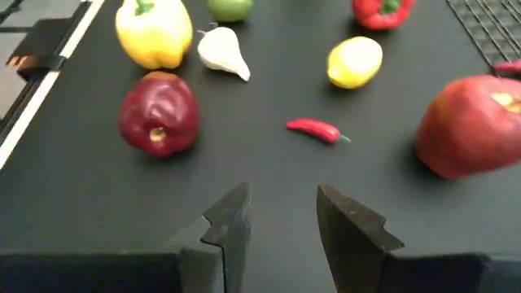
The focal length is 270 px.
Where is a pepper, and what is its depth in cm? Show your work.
Pixel: (380, 15)
Opposite edges: (354, 15), (409, 15)
Apparent span = 409 − 354 = 55 px
Physical span ≈ 6.9 cm
Distance = focal length × physical span ÷ apparent span = 270 × 6.9 ÷ 55 = 33.9 cm
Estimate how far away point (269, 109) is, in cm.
29.7
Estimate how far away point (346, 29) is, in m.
0.368
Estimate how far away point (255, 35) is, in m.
0.368
